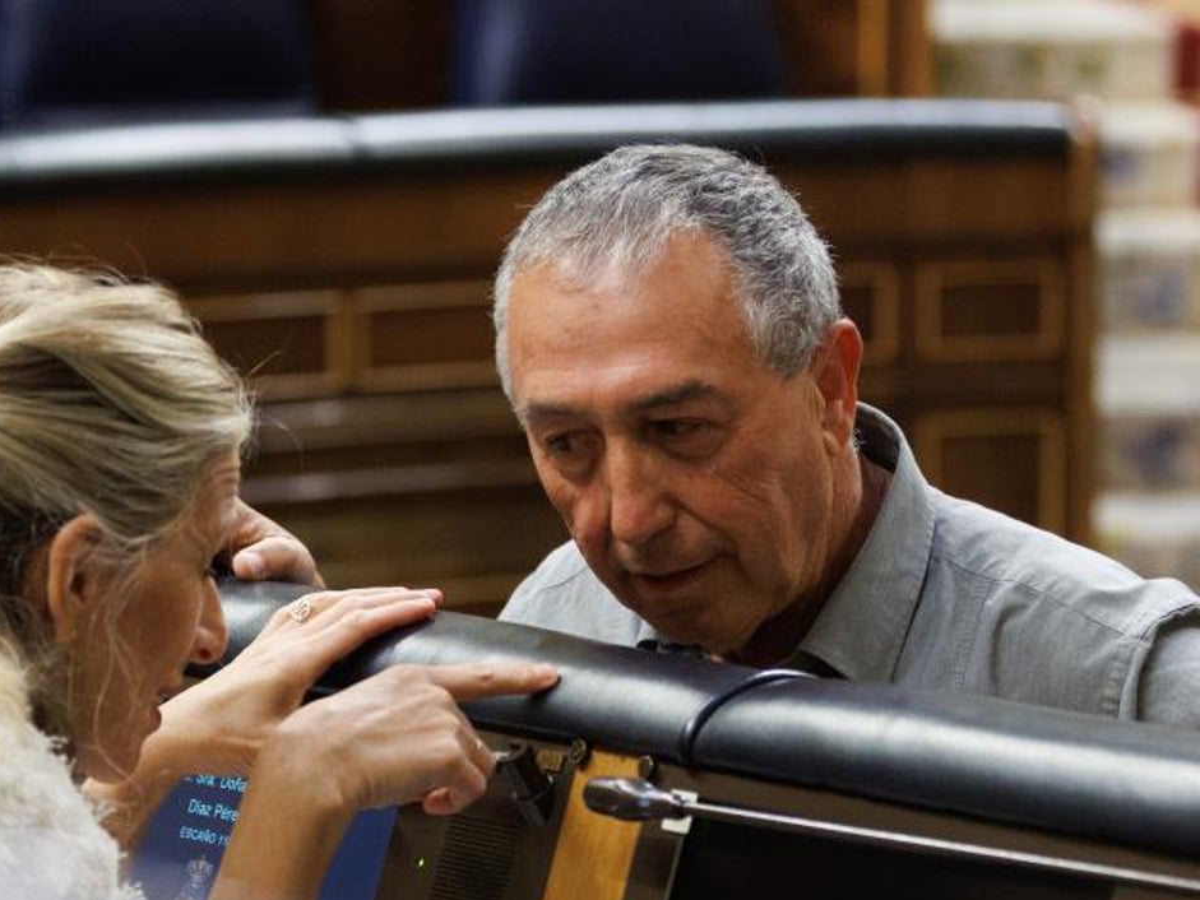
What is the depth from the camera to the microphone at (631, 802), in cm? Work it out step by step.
Edges: (582, 789), (690, 814)
True size parallel to the image plane ~ 5.5 cm
Size in pixels = sqrt((690 - 582)**2 + (814 - 789)**2) = 111 px
Focal length ~ 8440 px
Depth = focal length * true size / size in pixels = 8440 * 5.5 / 111 = 418.2 cm
